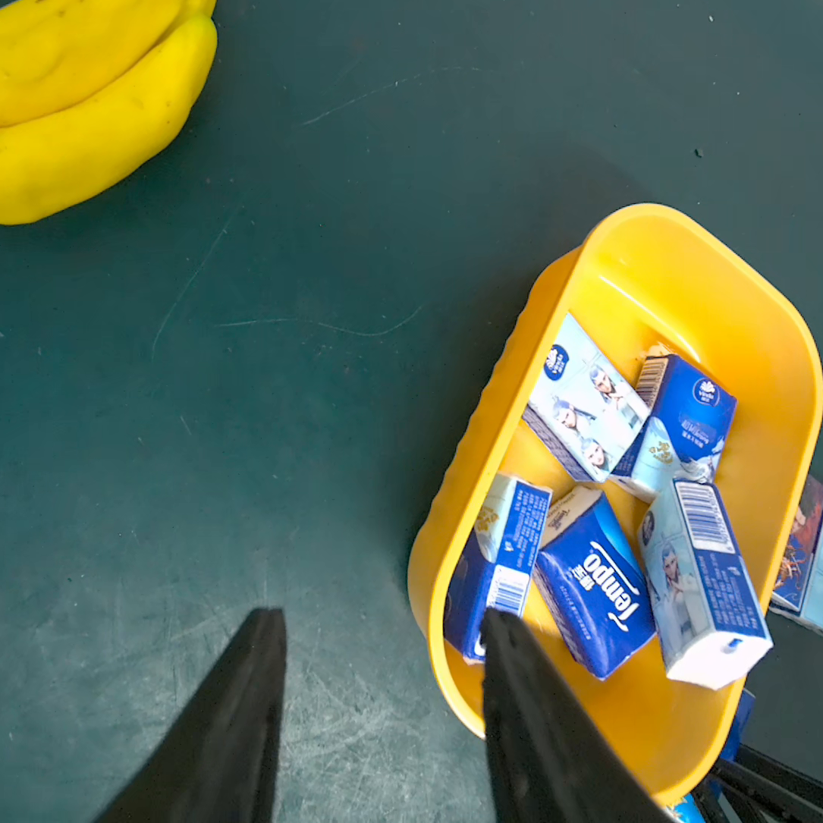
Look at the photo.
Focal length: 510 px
What is the projected distance from the fingertips to the shallow yellow-orange plastic storage box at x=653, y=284 along the approach direction?

Around 8.8 inches forward.

How far is the shallow yellow-orange plastic storage box laterally from where the fingertips are?

Close to 6.2 inches to the right.

